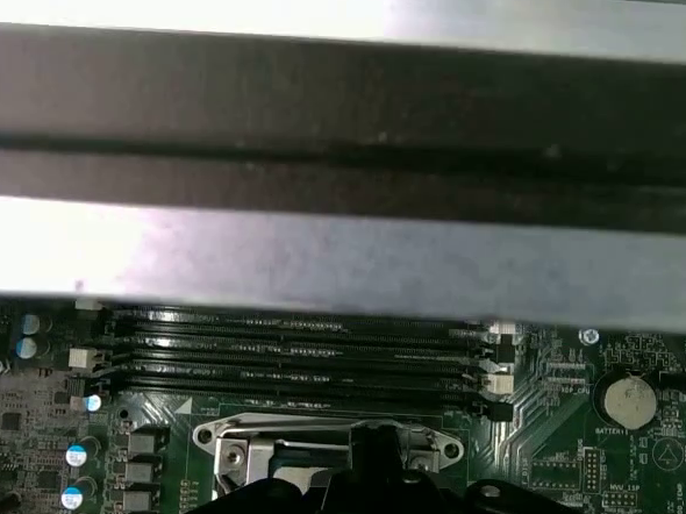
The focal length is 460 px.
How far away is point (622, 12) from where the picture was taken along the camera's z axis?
0.213 meters

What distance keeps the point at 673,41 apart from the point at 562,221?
24.7 centimetres

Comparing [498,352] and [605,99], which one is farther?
[498,352]

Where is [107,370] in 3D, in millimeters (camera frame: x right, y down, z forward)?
(-87, 42, 170)

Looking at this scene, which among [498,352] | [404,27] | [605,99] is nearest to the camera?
[605,99]

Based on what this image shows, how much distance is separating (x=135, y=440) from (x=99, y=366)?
0.030 meters

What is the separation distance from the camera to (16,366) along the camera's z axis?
0.176 metres

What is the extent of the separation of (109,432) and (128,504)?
27mm

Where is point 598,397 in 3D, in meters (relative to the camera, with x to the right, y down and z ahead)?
(0.098, 0.054, 0.175)

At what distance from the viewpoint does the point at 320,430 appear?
0.172m

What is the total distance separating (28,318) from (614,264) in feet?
0.644

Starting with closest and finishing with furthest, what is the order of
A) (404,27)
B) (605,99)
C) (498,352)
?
1. (605,99)
2. (498,352)
3. (404,27)

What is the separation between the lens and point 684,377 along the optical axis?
0.174 meters

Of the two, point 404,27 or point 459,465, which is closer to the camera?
point 459,465

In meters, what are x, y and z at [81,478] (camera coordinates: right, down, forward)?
(-0.098, 0.083, 0.170)

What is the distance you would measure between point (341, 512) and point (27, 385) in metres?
0.148

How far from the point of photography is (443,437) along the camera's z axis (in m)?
0.173

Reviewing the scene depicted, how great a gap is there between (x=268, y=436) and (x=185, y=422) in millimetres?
32

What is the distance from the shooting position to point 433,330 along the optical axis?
176 millimetres

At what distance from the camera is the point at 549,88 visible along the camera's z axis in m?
0.030

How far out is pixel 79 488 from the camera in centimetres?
16.5

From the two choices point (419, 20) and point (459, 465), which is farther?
point (419, 20)

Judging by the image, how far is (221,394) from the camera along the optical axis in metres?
0.175
